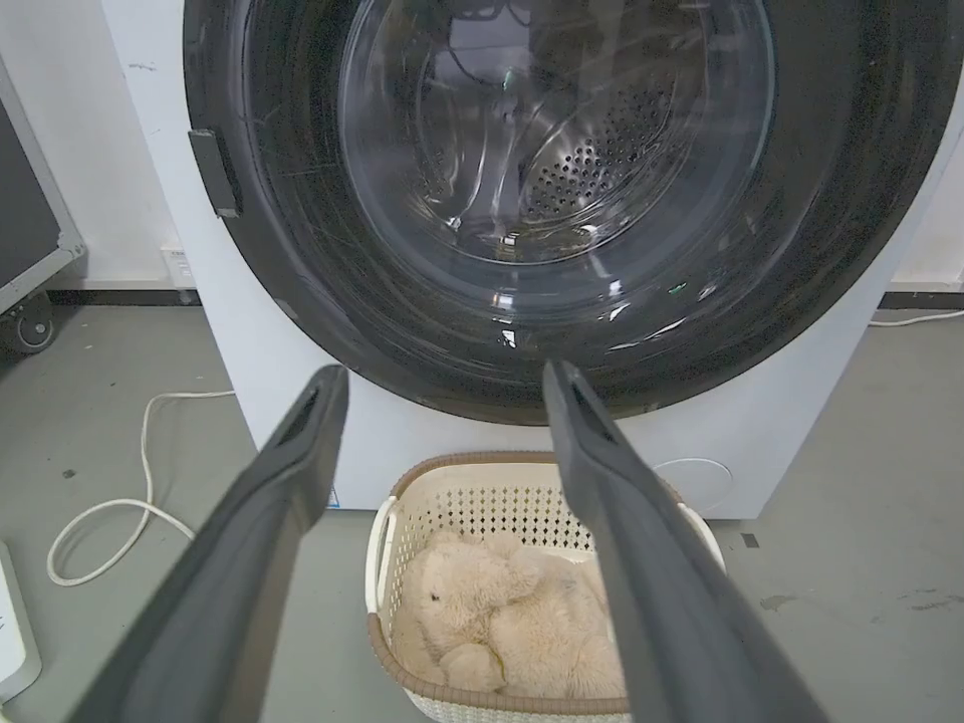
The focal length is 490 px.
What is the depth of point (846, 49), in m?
0.282
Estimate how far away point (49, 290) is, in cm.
113.5
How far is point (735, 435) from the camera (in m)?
0.515
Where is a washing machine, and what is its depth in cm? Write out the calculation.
Pixel: (492, 184)
Endpoints: (188, 259), (898, 259)
Apparent span = 898 − 188 = 710 px
True span ≈ 59.3 cm
Depth = focal length × true span / apparent span = 490 × 59.3 / 710 = 40.9 cm
